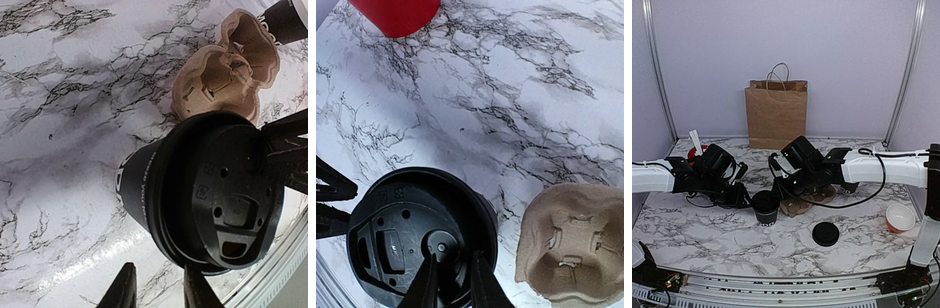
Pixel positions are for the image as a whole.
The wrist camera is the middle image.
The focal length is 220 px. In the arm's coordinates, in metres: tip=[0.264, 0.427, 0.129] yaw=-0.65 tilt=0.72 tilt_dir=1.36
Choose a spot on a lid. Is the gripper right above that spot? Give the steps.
Lid: at (411, 224)
Spot straight below the gripper: (454, 264)
Gap right in the image ~ -0.020 m
Gap up in the image ~ 0.018 m
Image right, in the arm's axes = (cos(yaw), sin(yaw)) = (cos(-0.65), sin(-0.65)) = (0.796, -0.605)
Image up, in the arm's axes = (-sin(yaw), cos(yaw)) = (0.605, 0.796)
Move = gap right * image right + gap up * image up = -0.020 * (0.796, -0.605) + 0.018 * (0.605, 0.796) = (-0.005, 0.026) m
New position = tip + move = (0.264, 0.427) + (-0.005, 0.026) = (0.259, 0.453) m
Distance to move = sqrt((-0.005)**2 + 0.026**2) = 0.026 m
Lined up (within 0.02 m)? 0.026 >= 0.02, so no
